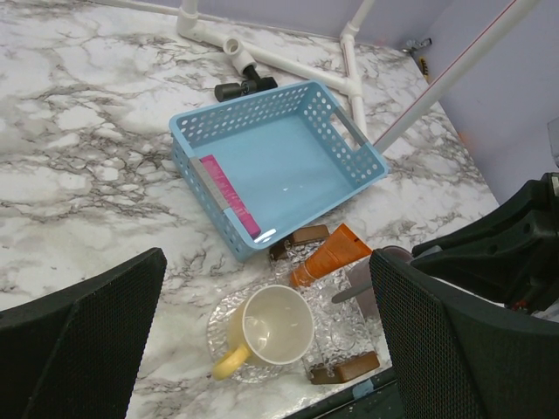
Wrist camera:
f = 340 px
Of the two, the spot at pixel x=227, y=301 and the spot at pixel x=150, y=37, the one nearest the camera is the spot at pixel x=227, y=301.
The camera's distance to the spot at pixel x=114, y=188 comes out to 455 mm.
Along the camera's viewing axis, the spot at pixel x=44, y=27 is 522 mm out.
The straight-line distance between the spot at pixel x=114, y=188 and the spot at pixel x=44, y=27 is 298 mm.
The Euclidean distance from the spot at pixel x=150, y=37 to the spot at pixel x=65, y=156 measures 285 mm.
The camera sees the spot at pixel x=65, y=156 at a depth of 447 mm.
